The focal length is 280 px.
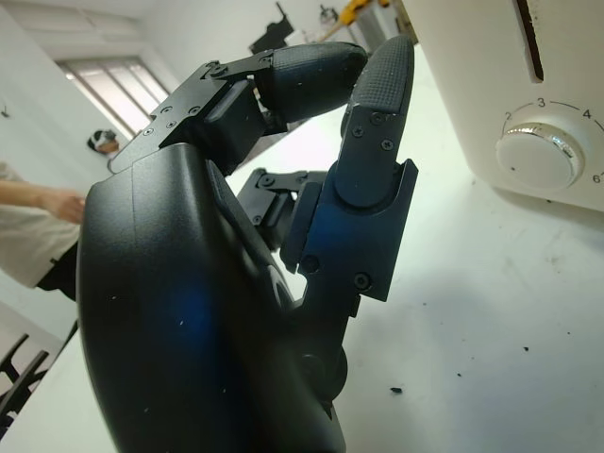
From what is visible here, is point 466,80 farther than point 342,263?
Yes

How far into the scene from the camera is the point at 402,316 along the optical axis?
0.15 m

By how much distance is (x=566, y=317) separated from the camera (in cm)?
10.8

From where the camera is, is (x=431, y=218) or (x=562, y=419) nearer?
(x=562, y=419)

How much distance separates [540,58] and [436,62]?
4.4 cm

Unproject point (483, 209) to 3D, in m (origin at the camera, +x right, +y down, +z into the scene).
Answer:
(0.112, -0.006, 0.165)

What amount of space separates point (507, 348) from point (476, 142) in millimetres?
96

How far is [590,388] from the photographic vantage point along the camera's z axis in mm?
90

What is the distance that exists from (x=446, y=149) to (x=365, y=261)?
19.5 cm

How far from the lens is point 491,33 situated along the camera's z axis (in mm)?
97

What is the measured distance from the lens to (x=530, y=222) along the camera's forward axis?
14.2cm

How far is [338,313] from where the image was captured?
2.99 inches

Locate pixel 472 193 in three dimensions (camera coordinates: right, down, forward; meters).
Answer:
(0.113, -0.016, 0.178)

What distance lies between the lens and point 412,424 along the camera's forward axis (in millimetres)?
115

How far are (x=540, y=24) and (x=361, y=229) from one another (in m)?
0.08

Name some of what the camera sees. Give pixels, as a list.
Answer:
- person (37, 226)

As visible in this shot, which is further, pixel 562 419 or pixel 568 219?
pixel 568 219

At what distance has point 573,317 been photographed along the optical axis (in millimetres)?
106
